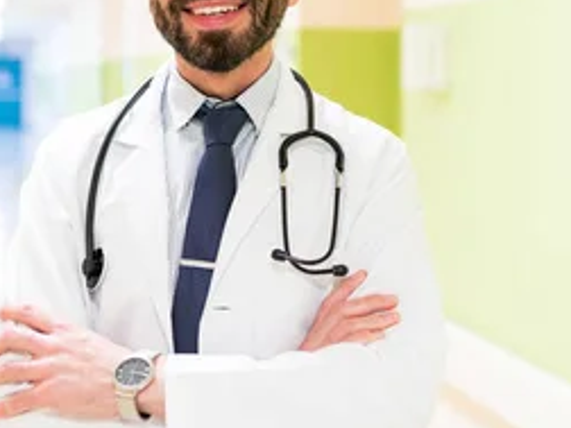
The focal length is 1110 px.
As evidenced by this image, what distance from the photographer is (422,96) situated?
334 centimetres

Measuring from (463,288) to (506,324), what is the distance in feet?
0.94

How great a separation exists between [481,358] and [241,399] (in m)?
1.58

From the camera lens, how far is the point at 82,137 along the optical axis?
5.10 feet

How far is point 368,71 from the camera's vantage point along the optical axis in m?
4.57

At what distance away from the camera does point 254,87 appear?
1528 millimetres

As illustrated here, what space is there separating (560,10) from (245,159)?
3.98 ft

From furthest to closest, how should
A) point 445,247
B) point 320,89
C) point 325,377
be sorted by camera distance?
point 320,89, point 445,247, point 325,377

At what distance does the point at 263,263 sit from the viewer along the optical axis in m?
1.45

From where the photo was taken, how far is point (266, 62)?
5.05ft

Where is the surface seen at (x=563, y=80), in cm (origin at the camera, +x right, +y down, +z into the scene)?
(61, -30, 247)

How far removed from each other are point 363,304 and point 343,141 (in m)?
0.24

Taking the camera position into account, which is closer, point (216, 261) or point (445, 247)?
point (216, 261)

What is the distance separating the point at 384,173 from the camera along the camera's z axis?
60.5 inches

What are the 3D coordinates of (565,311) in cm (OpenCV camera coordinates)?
(61, 21, 250)

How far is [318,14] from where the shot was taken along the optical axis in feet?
14.8

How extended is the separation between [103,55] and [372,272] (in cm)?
1048

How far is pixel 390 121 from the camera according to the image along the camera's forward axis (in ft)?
15.3

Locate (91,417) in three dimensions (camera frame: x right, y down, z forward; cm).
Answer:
(-24, 25, 139)

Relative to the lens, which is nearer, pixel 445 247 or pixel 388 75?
pixel 445 247

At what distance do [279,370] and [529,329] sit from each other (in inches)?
56.2

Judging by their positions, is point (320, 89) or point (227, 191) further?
point (320, 89)

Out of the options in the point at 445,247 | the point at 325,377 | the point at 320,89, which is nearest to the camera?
the point at 325,377
